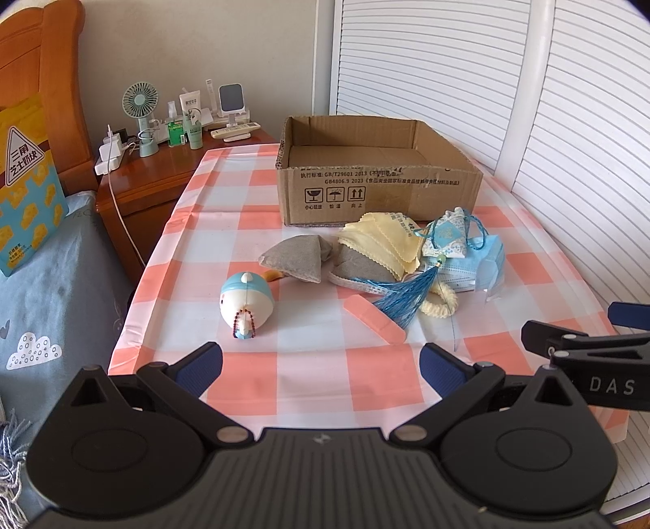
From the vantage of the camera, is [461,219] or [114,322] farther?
[114,322]

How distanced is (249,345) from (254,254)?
0.377ft

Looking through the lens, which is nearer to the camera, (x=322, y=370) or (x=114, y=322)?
(x=322, y=370)

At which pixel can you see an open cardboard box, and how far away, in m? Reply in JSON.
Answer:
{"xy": [378, 195], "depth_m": 0.335}

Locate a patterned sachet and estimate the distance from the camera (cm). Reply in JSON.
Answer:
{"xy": [447, 238], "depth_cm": 28.7}

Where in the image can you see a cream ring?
(441,303)

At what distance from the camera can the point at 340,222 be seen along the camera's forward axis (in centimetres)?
35.7

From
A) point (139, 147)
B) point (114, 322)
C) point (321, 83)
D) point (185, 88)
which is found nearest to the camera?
point (114, 322)

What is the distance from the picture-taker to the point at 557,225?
0.43 metres

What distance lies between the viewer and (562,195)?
0.40 m

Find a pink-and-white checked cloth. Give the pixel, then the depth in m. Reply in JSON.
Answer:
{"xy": [252, 391], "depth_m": 0.211}

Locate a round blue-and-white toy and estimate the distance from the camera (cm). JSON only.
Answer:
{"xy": [246, 303], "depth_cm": 22.5}

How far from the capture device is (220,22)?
0.67 metres

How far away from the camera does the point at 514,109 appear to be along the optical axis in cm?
41.8

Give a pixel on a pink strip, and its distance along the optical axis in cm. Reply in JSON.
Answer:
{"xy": [374, 320], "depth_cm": 25.9}

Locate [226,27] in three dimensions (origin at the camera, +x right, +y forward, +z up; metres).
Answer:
(-0.302, 0.692, 0.772)

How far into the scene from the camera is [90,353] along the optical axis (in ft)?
1.22

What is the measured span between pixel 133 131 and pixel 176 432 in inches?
40.68

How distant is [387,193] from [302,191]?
0.315 ft

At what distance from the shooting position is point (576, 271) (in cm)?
31.4

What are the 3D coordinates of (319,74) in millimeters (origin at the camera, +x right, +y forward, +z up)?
(-10, 939, 721)

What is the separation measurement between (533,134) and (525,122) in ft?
0.09

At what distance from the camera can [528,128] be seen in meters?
0.41
